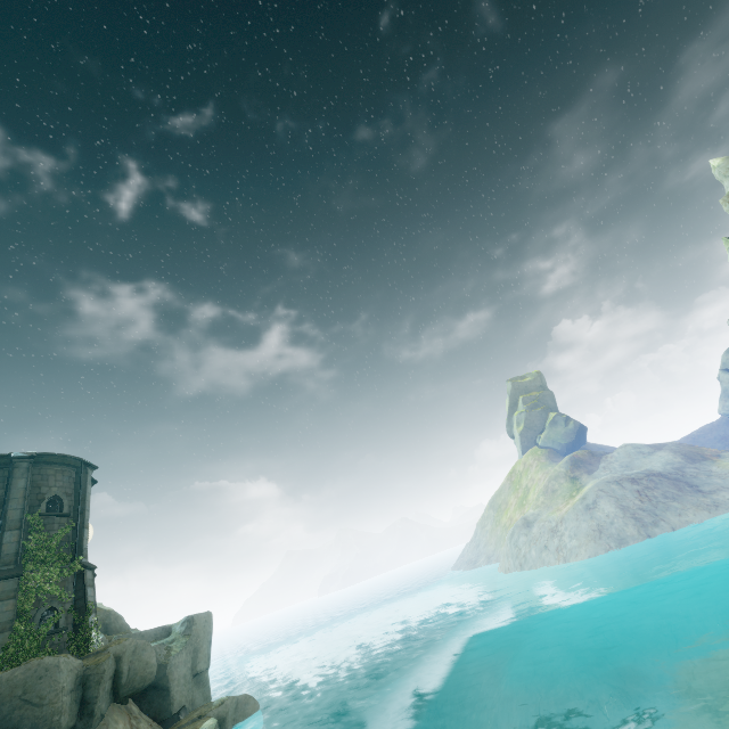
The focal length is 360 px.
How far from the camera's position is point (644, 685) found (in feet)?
59.8

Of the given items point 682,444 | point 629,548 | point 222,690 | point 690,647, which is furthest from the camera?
point 222,690

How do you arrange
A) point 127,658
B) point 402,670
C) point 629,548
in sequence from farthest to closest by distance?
point 402,670
point 629,548
point 127,658

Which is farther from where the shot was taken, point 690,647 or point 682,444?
point 682,444

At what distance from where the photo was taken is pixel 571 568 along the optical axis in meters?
27.6

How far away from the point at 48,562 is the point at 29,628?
2643mm

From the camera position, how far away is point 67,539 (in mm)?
19078

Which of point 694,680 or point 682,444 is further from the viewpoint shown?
point 682,444

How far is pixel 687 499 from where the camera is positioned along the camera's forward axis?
27.4 meters

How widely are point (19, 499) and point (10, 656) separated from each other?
6609 mm

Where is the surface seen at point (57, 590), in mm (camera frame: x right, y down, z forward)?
(-14422, 10623, 17125)

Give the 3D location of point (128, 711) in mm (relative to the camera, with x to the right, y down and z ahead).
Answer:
(-10598, 15552, 16344)

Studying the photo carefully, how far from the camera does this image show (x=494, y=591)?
142ft

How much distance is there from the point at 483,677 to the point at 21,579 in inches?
1152

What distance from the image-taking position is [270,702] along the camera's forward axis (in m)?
52.2

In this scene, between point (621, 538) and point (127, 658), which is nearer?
point (127, 658)

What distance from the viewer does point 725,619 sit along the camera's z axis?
1836cm

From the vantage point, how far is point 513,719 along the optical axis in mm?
20547

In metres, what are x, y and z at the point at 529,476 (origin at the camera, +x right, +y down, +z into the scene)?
(24.00, 16.36, 53.16)

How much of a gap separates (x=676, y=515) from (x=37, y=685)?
37078mm

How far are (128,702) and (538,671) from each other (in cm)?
2152

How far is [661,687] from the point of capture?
58.6ft

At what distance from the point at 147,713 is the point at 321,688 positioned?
39.6 metres
